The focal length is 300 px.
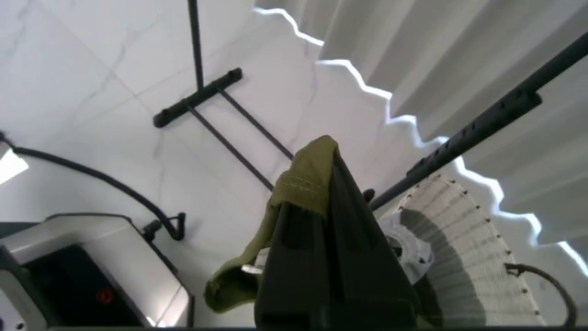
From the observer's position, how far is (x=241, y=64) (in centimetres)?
128.8

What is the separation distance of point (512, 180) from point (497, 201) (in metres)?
0.115

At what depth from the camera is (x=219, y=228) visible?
96.7 cm

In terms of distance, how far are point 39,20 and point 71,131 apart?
56.1 centimetres

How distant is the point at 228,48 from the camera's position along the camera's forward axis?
131.5 cm

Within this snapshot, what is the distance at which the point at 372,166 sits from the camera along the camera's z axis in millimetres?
1200

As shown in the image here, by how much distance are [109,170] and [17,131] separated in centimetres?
31.5

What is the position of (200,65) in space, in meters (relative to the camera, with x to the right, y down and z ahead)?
(-0.311, -0.346, 1.013)

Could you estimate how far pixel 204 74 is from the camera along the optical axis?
4.015 ft

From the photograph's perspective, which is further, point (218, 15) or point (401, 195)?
point (218, 15)

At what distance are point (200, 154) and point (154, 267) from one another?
494 mm

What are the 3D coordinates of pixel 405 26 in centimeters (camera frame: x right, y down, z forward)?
(42.3, -52.2, 109.3)

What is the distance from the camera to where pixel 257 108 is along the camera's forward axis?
1.204 m

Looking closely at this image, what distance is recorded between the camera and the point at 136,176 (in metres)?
0.980

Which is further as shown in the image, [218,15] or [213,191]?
[218,15]

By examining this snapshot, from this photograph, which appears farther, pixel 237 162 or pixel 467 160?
pixel 467 160

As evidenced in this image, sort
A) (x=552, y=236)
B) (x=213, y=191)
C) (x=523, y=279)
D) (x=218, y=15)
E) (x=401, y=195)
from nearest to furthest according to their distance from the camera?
(x=523, y=279) → (x=401, y=195) → (x=213, y=191) → (x=552, y=236) → (x=218, y=15)

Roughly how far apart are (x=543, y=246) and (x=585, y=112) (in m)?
0.607

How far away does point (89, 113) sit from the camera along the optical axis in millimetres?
1042

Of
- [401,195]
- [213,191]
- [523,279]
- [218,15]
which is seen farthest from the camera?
[218,15]

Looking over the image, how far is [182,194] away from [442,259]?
2.663 feet

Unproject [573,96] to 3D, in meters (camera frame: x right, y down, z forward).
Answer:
(0.848, -0.213, 0.878)

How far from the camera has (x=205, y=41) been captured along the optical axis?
51.27 inches
